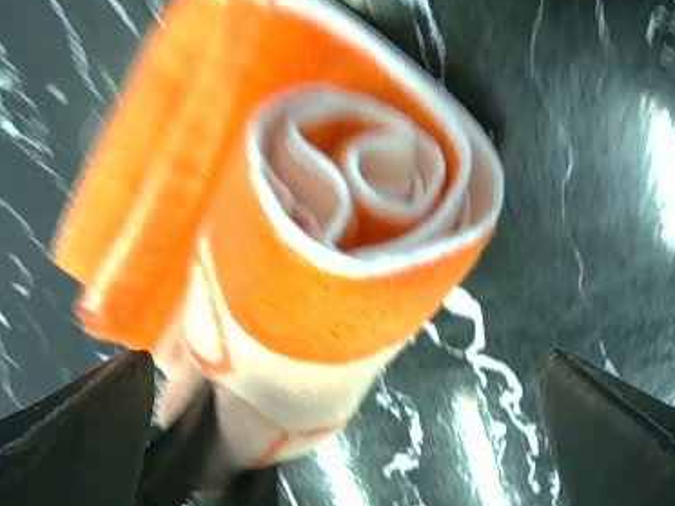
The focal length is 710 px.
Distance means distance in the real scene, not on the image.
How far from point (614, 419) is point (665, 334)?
17.9 centimetres

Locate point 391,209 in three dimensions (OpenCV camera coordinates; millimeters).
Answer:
(16, -13, 212)

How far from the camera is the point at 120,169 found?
0.286 meters

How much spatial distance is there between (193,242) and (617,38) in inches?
6.72

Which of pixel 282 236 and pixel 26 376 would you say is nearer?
pixel 282 236

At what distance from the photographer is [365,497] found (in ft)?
1.228

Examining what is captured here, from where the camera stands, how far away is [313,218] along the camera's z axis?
0.208 m

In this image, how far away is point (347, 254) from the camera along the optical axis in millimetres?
203

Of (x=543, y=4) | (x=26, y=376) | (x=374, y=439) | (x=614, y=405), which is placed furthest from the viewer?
(x=26, y=376)

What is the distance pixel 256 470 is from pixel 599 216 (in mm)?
162

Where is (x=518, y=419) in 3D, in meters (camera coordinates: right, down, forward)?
(0.080, 0.074, 0.311)

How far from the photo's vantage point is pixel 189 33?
0.257 meters

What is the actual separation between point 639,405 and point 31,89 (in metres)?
0.285

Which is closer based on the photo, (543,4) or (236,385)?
(543,4)

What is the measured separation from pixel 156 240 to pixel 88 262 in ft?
0.142

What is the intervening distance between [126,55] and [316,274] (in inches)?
5.54

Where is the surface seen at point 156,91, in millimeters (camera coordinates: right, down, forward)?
(-67, -60, 268)

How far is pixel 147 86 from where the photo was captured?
26.9 cm

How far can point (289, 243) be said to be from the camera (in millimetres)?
200

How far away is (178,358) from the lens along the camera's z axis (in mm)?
296

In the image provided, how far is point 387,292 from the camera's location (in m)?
0.208

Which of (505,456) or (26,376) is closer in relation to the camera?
(505,456)

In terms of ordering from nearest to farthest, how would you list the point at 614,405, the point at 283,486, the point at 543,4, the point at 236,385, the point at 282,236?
1. the point at 614,405
2. the point at 282,236
3. the point at 543,4
4. the point at 236,385
5. the point at 283,486
